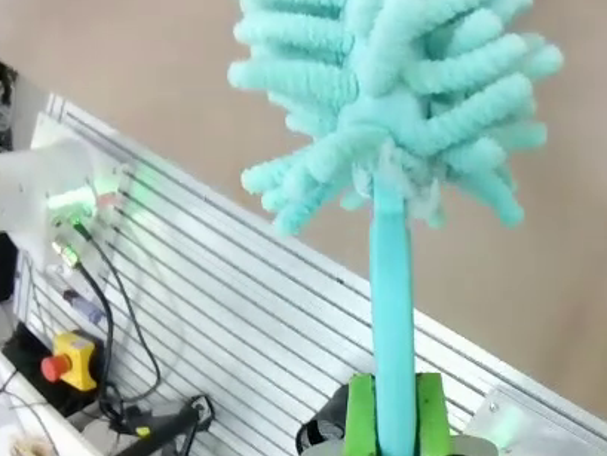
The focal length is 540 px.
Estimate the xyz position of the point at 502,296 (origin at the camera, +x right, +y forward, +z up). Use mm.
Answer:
(161, 408, -55)

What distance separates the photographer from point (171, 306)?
764mm

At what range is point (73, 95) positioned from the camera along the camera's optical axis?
605 millimetres

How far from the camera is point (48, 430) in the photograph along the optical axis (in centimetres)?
81.0

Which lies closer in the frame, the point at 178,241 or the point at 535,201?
the point at 535,201

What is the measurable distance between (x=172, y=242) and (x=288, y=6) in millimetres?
662

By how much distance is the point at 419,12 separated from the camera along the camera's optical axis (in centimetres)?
9.7

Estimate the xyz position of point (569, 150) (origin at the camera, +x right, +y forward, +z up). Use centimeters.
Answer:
(20.0, 36.7, 6.2)

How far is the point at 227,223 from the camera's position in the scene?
0.700 meters

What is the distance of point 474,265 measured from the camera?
41.6cm

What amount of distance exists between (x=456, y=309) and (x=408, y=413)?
0.323 meters

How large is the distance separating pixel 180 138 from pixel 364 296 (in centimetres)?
27.6

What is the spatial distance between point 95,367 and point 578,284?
765mm

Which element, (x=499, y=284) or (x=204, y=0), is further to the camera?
(x=204, y=0)

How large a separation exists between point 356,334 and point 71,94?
0.460 meters

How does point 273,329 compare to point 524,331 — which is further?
point 273,329

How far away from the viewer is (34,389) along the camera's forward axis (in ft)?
2.717

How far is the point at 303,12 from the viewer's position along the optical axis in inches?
4.49

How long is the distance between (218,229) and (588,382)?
491 mm

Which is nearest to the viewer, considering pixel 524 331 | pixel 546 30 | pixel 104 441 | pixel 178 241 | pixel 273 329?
pixel 546 30

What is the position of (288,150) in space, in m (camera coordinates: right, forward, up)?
(-0.014, 0.480, 0.070)

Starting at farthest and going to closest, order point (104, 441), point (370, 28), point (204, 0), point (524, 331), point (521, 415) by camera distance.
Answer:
point (104, 441)
point (521, 415)
point (204, 0)
point (524, 331)
point (370, 28)

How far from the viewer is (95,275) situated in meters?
0.814
